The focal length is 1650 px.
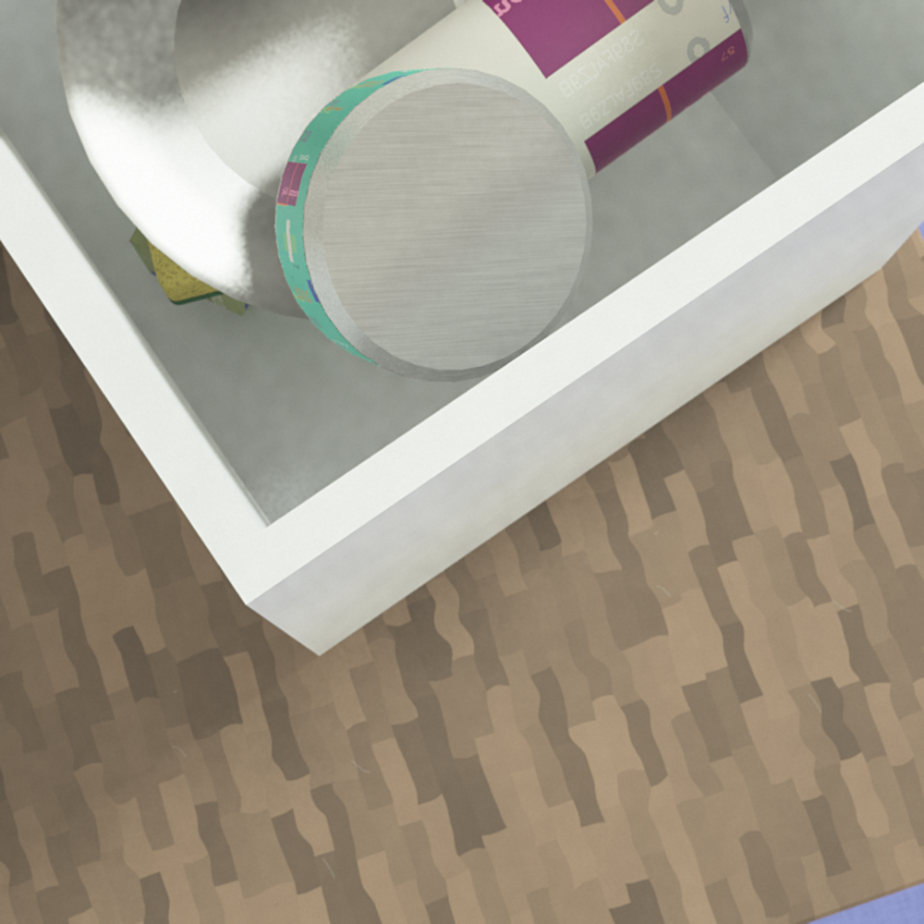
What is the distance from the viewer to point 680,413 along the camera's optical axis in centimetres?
62.5

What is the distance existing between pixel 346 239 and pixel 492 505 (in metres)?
0.124

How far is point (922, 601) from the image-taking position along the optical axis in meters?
0.613

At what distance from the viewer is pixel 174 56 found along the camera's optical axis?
52.6cm

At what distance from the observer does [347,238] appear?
0.435 meters

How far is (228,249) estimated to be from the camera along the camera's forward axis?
1.713 ft

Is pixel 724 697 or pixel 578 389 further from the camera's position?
pixel 724 697

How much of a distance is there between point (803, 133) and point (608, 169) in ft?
0.267

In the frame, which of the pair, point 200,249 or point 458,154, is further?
point 200,249

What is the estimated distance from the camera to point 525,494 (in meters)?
0.560

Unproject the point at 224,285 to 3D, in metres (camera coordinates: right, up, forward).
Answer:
(-0.074, 0.055, 0.517)

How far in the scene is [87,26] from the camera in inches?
19.87

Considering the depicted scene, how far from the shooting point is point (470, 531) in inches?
21.90

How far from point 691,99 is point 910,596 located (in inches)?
8.51

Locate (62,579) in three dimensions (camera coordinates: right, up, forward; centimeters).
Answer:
(-14.8, -4.4, 61.3)

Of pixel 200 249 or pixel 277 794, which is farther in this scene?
pixel 277 794

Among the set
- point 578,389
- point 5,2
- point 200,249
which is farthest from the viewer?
point 5,2

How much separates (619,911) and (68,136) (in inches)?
14.11

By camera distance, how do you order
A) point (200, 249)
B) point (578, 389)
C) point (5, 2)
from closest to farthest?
point (578, 389) < point (200, 249) < point (5, 2)

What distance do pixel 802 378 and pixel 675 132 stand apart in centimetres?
10.8

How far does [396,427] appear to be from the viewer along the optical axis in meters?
0.620

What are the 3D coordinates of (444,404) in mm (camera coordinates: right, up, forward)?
(-6, 22, 622)

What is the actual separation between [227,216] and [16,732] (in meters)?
0.212
